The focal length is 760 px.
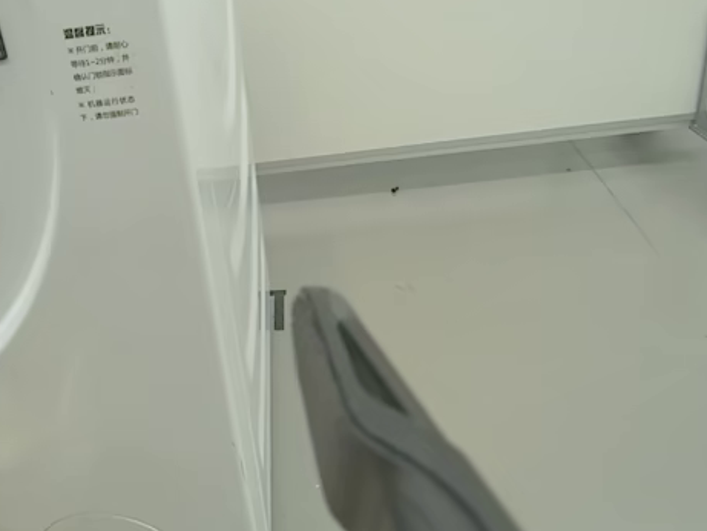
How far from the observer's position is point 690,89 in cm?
104.6

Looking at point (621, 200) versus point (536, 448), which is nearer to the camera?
point (536, 448)

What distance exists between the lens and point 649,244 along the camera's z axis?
37.85 inches

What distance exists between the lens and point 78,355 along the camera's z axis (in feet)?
1.333

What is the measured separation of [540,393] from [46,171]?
54.5 cm

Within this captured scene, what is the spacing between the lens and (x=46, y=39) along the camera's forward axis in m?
0.304

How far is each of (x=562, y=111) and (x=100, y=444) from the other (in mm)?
778

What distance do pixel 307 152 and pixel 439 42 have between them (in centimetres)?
21.0

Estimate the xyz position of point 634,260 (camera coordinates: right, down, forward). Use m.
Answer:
(0.294, -0.009, 0.938)

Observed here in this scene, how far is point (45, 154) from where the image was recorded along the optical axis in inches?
13.79

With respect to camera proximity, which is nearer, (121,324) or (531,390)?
(121,324)

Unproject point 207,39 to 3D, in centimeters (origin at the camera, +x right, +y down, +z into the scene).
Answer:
(-7.8, -12.5, 40.8)

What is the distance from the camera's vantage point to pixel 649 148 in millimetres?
1144

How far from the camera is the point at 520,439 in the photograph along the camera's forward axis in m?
0.727

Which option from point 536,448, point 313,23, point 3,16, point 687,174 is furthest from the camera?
point 687,174

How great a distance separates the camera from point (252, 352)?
0.556 m

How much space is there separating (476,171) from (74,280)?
0.814 m

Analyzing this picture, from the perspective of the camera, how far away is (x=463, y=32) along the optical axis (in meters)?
0.959

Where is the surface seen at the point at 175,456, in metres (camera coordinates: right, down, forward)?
(-0.106, 0.115, 0.456)

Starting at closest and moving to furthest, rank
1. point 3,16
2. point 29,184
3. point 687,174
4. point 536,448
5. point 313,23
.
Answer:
point 3,16 < point 29,184 < point 536,448 < point 313,23 < point 687,174

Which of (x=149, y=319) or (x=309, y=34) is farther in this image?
(x=309, y=34)

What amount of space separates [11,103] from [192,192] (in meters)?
0.098
